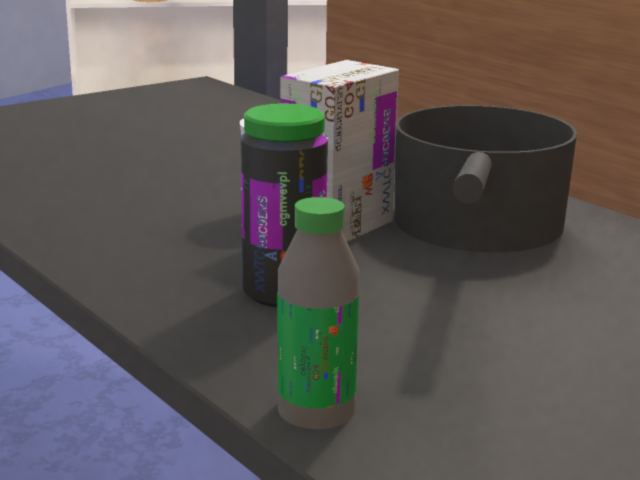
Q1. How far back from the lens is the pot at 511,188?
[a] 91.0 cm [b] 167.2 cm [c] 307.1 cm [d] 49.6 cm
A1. [a] 91.0 cm

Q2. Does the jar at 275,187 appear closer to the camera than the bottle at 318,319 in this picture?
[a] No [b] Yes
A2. [a] No

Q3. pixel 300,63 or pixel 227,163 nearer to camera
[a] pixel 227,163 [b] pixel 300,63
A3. [a] pixel 227,163

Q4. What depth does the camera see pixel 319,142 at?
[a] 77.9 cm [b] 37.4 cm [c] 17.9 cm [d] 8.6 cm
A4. [a] 77.9 cm

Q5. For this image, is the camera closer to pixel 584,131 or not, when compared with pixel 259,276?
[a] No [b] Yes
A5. [a] No

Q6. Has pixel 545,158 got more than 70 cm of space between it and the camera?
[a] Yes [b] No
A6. [a] Yes

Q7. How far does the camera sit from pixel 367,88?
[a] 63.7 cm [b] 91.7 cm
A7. [b] 91.7 cm

